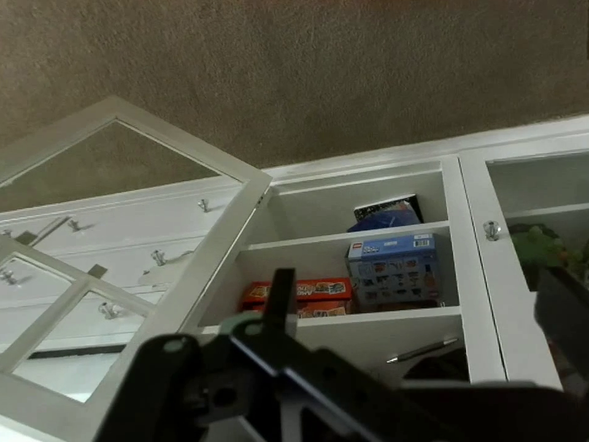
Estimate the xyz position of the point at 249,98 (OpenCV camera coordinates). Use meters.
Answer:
(-0.125, -0.347, 1.294)

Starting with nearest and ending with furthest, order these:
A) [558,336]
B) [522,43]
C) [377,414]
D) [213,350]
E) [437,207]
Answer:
[377,414] → [213,350] → [558,336] → [522,43] → [437,207]

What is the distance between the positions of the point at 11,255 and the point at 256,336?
81.0 centimetres

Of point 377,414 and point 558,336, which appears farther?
point 558,336

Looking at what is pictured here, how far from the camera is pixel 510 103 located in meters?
1.13

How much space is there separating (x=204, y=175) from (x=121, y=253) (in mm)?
422

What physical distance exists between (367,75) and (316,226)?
448 millimetres

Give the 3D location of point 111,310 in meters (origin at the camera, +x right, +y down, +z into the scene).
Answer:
(-0.316, 0.156, 0.814)

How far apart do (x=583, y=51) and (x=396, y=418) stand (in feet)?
4.07

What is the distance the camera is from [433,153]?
1211 millimetres

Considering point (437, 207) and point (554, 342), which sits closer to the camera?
point (554, 342)

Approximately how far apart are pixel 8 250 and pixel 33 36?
813 mm

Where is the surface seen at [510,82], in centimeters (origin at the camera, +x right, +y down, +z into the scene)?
(54.7, -35.2, 110.2)

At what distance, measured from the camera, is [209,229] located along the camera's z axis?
1079 millimetres

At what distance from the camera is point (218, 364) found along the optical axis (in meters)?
0.11

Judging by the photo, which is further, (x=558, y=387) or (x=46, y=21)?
(x=46, y=21)

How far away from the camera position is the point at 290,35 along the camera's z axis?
1.17m

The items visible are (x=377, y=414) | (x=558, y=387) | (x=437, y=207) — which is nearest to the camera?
(x=377, y=414)

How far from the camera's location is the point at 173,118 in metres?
1.38

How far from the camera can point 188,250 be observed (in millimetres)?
1056

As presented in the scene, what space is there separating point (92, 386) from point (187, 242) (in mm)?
450

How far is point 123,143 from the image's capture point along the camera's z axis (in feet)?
4.64

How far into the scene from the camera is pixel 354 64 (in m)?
1.17
